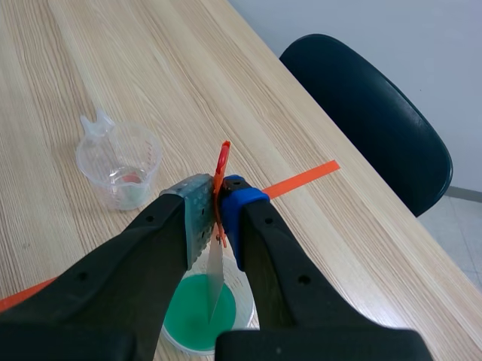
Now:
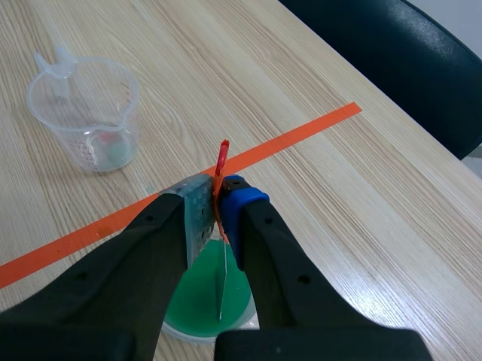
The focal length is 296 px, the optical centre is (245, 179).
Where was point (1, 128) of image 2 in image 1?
[43, 165]
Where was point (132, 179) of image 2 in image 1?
hidden
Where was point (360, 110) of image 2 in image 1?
[338, 167]
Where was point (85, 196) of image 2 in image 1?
[108, 229]
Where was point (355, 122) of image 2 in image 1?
[333, 178]
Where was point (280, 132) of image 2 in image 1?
[270, 184]
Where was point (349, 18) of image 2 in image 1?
[337, 84]
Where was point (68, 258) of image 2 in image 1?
hidden
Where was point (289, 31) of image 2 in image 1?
[286, 90]
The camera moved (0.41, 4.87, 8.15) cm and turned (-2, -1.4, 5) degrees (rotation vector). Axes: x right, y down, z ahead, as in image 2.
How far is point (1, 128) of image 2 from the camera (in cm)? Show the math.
Same point in image 1: (43, 165)
Lens distortion: small
Corrected for the turn = (43, 165) rotated by (2, 1.4, -5) degrees = (52, 172)
Parallax in x = 52 − 1 = 51 px
Pixels from centre = 52 − 245 = -193 px
Depth = (focal length × move right − pixels from centre × move ahead) / parallax = (296 × 0.41 − (-193) × 8.15) / 51 = (121.36 − (-1572.95)) / 51 = 1694.31 / 51 = 33.2 cm
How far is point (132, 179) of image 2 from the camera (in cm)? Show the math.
Same point in image 1: hidden, so can't triangulate
Depth by eye ≈ 32.2 cm
